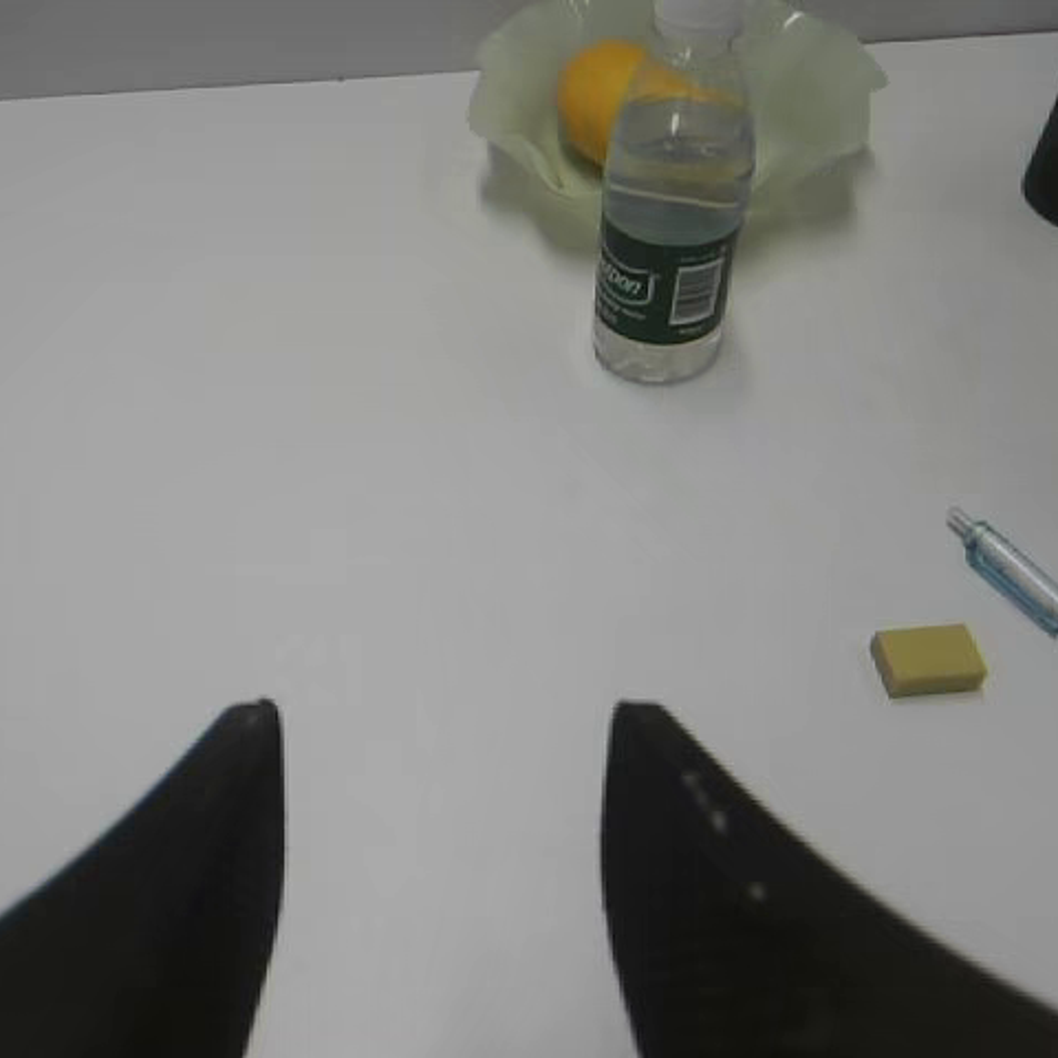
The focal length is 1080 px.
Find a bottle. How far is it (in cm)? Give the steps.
Pixel: (677, 170)
Edge pixels: (605, 185), (748, 195)
Size in pixels = sqrt((748 - 605)^2 + (195 - 185)^2) = 143 px
True size: about 5.6 cm
Depth = focal length * true size / size in pixels = 1080 * 5.6 / 143 = 42.3 cm
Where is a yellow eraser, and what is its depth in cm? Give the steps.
Pixel: (933, 660)
Edge pixels: (925, 626), (932, 692)
Size in pixels = sqrt((932 - 925)^2 + (692 - 626)^2) = 66 px
True size: about 2.3 cm
Depth = focal length * true size / size in pixels = 1080 * 2.3 / 66 = 37.6 cm
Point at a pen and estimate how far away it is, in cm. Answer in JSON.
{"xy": [997, 560], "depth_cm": 41.0}
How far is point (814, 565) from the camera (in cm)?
42.2
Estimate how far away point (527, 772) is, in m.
0.372
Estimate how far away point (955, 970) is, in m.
0.071
